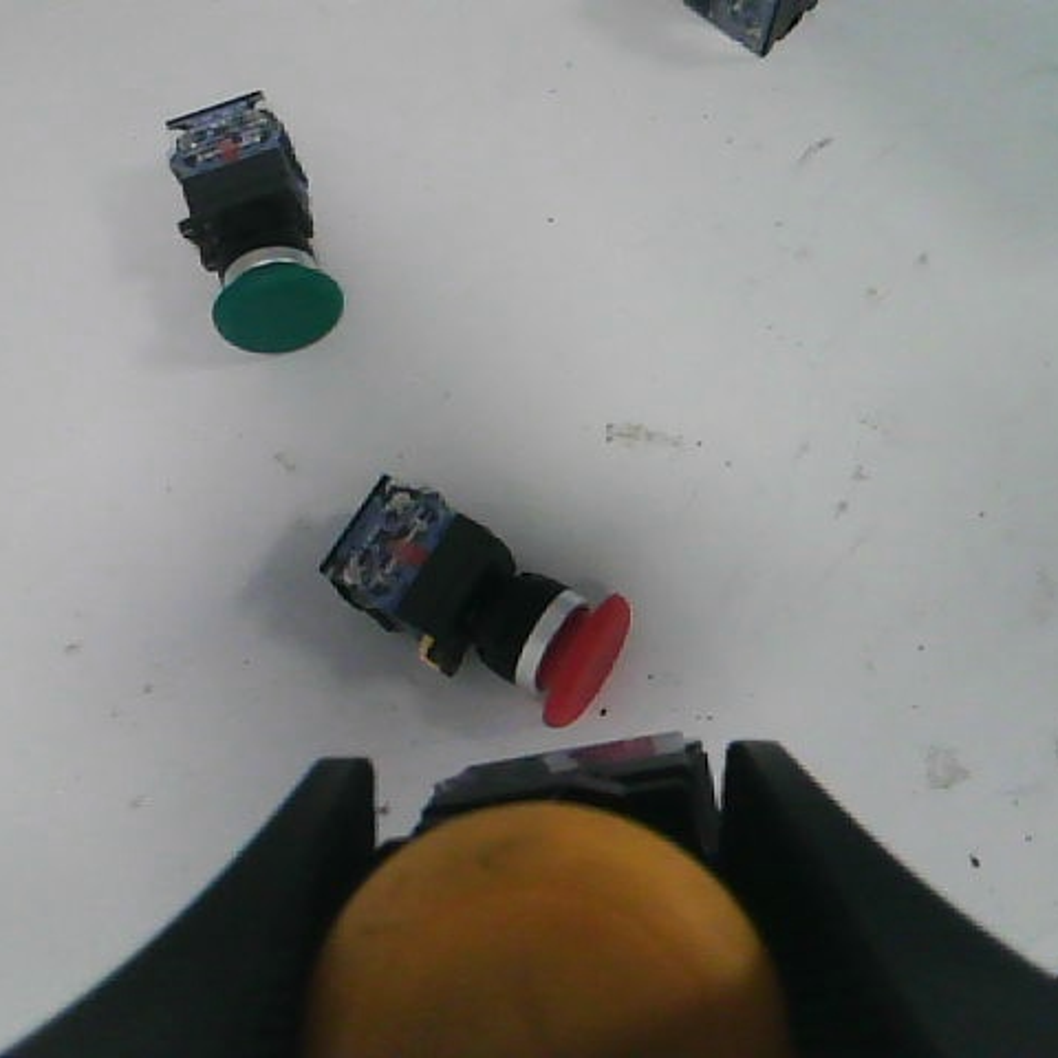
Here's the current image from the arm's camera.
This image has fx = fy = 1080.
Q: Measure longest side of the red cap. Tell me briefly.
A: It measures roughly 0.034 meters.
